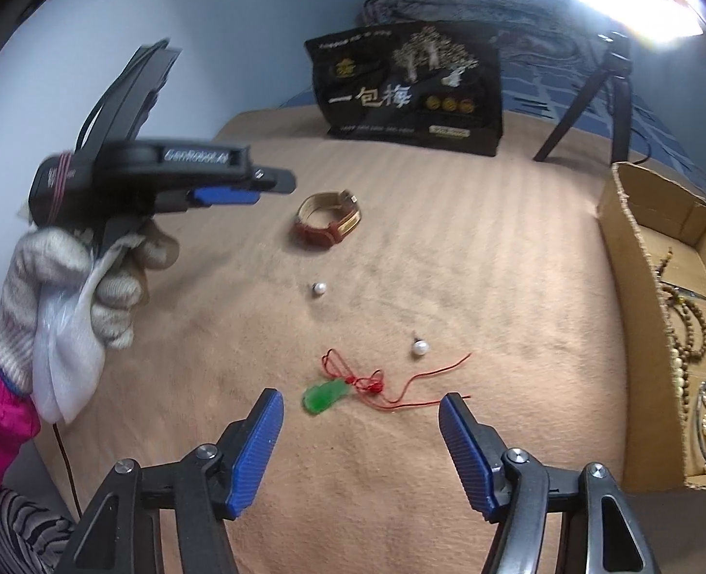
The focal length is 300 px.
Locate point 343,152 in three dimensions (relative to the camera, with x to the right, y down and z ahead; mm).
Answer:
(-13, -175, 360)

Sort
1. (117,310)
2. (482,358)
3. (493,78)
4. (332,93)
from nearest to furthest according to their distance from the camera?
(117,310), (482,358), (493,78), (332,93)

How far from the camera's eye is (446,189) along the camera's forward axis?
0.276 m

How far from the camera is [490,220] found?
240 mm

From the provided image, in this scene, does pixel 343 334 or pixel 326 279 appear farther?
pixel 326 279

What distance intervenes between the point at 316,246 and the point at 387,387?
0.143m

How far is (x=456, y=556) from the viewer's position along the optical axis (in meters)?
0.105

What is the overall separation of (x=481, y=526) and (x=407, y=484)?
5.2 centimetres

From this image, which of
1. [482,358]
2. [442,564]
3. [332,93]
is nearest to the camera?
[442,564]

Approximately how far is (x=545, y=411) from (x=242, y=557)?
0.217 meters

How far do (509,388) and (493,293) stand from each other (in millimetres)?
70

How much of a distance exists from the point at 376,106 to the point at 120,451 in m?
0.482

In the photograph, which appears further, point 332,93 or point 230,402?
point 332,93

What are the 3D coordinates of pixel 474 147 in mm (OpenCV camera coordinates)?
(140, -167, 303)

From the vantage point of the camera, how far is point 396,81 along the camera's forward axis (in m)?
0.300

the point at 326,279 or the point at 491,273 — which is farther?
the point at 326,279

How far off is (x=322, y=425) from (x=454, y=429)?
0.107 m

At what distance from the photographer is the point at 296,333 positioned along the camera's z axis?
0.707 feet

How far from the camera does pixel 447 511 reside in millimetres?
124

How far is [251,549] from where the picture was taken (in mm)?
127

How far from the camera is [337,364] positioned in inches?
7.61

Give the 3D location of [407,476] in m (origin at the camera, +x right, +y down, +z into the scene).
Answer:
(0.031, 0.106, 0.142)

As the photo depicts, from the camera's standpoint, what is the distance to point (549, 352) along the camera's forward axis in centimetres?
16.2
